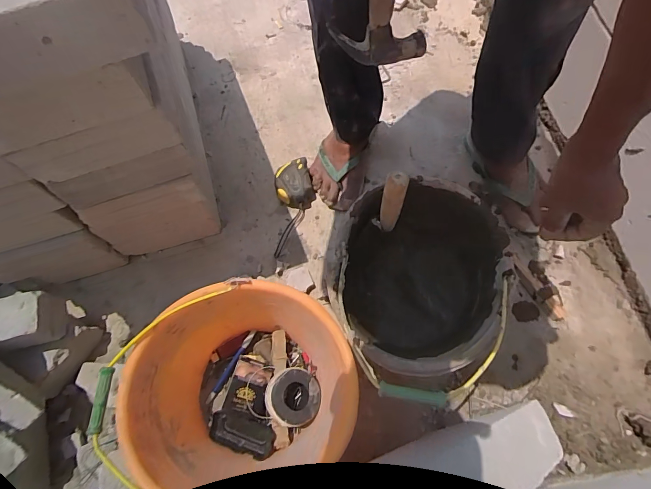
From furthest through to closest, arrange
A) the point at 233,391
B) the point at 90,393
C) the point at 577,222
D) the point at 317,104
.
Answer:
the point at 317,104 → the point at 90,393 → the point at 233,391 → the point at 577,222

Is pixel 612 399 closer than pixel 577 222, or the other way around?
pixel 577 222

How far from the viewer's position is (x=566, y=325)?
68.7 centimetres

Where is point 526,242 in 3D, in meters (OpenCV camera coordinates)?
(0.406, -0.004, 0.748)

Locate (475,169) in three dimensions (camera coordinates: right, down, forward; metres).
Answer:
(0.326, -0.163, 0.808)

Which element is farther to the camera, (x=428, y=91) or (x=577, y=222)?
(x=428, y=91)

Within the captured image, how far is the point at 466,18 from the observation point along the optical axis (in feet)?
3.21

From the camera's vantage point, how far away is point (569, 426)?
2.062 ft

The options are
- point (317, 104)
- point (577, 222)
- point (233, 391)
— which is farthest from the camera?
point (317, 104)

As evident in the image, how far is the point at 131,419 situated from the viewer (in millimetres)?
474

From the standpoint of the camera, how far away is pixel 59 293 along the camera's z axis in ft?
2.40

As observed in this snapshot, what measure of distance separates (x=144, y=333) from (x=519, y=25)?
2.140ft

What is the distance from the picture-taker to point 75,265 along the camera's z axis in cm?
73.3

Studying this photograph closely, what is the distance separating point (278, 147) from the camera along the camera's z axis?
2.816 ft

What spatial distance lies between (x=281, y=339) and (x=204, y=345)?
0.13 meters

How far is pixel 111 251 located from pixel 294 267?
14.54 inches

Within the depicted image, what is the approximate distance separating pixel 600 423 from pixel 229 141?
2.972 ft

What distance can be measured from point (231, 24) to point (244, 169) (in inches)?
17.91

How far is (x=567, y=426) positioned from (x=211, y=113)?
0.95 metres

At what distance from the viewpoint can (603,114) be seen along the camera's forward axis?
35.4 centimetres

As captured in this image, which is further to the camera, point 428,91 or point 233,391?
point 428,91

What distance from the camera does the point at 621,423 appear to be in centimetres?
63.0

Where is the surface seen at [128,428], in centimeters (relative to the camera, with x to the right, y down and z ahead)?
(-24.7, 23.0, 46.5)
